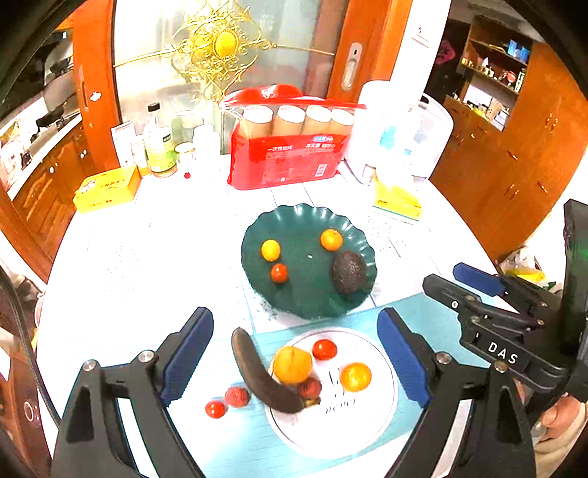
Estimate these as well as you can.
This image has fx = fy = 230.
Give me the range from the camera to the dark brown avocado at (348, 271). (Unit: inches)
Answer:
Approximately 13.4 inches.
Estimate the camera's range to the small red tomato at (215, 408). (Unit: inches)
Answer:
Approximately 8.5 inches.
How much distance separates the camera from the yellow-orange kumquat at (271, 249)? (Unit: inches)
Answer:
Approximately 14.7 inches.
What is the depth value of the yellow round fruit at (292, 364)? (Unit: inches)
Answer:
Approximately 9.7 inches.
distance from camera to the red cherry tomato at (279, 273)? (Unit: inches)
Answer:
Approximately 13.9 inches.
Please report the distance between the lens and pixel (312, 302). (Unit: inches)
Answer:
Approximately 13.7 inches.
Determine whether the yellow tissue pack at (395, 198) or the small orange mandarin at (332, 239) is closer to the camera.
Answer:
The small orange mandarin.
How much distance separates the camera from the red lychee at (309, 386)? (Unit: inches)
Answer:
Approximately 9.9 inches.
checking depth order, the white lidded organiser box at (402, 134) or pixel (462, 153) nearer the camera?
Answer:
The white lidded organiser box at (402, 134).
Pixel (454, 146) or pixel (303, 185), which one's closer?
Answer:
Pixel (303, 185).
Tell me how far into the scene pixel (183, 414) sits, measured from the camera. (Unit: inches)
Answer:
Approximately 8.5 inches.
